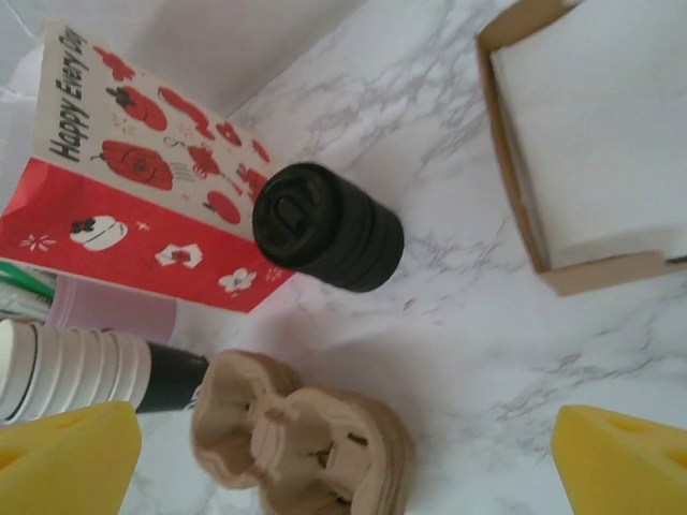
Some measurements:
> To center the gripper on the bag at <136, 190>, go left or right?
Left.
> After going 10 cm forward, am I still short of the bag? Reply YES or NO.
YES.
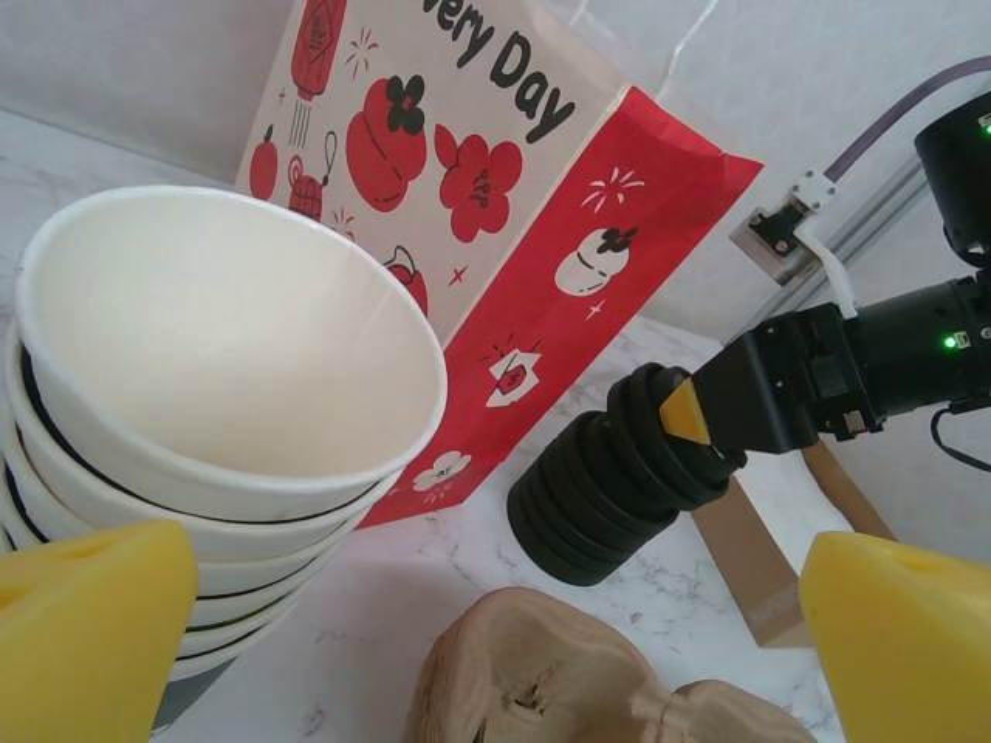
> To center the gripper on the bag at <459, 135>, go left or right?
Left.
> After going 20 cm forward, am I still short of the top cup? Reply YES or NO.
NO.
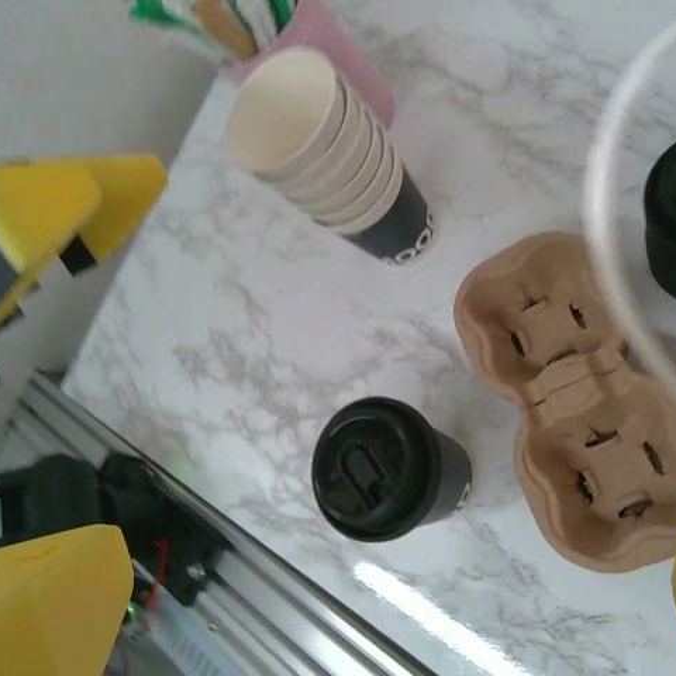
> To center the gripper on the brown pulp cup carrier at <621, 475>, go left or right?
Right.
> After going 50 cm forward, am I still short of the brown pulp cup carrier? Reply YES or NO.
NO.
